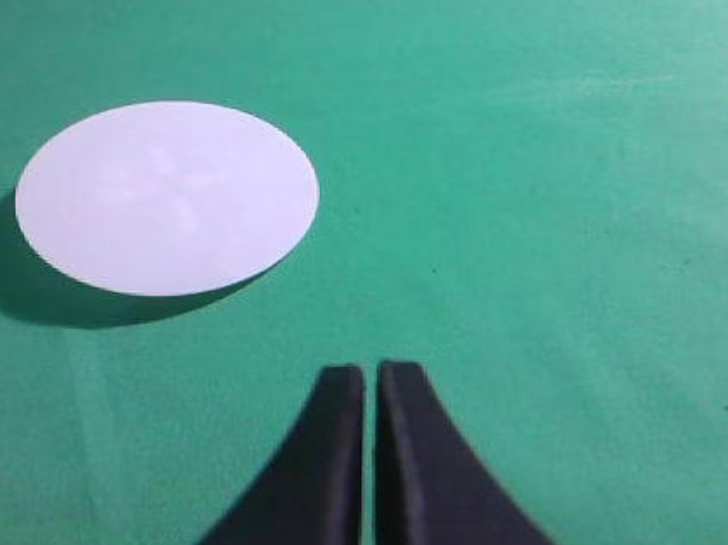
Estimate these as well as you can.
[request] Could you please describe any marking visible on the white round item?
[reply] It has a faint, paler cross-like mark near its middle.
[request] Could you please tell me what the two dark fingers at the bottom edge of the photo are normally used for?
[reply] Gripping and holding objects
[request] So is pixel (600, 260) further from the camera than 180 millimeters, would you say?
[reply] yes
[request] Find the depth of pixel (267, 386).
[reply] 279 millimeters
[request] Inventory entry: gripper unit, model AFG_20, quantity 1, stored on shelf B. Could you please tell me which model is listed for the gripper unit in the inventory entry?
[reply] AFG_20
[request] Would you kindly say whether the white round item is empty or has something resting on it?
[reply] It is empty
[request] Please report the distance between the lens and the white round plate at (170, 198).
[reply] 338 millimeters
